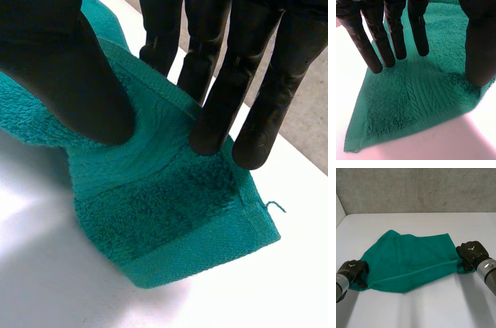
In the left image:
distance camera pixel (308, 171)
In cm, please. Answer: 56.4 centimeters
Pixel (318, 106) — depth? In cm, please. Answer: 58.6 centimeters
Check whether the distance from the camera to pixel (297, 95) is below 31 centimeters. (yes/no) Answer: No
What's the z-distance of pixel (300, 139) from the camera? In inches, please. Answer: 24.6 inches
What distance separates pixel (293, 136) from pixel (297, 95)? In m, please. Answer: 0.095 meters
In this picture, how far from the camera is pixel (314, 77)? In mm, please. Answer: 575 millimeters
